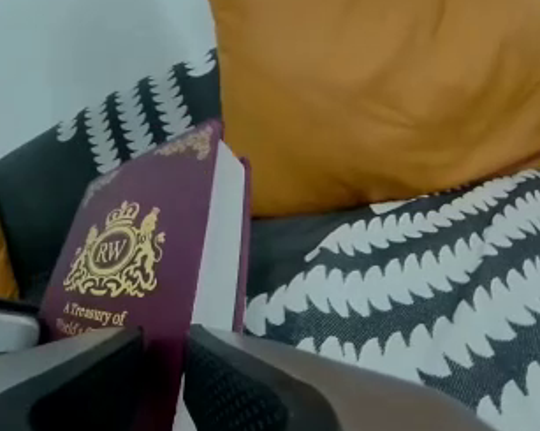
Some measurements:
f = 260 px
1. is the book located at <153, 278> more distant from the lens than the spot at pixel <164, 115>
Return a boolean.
False
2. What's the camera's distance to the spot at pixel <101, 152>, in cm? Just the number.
36.2
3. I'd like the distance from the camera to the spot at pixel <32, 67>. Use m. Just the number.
0.421
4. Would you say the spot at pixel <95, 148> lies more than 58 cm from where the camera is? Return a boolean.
False
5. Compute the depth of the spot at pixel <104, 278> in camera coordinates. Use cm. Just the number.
12.0
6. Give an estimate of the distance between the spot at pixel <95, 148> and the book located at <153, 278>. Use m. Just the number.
0.363
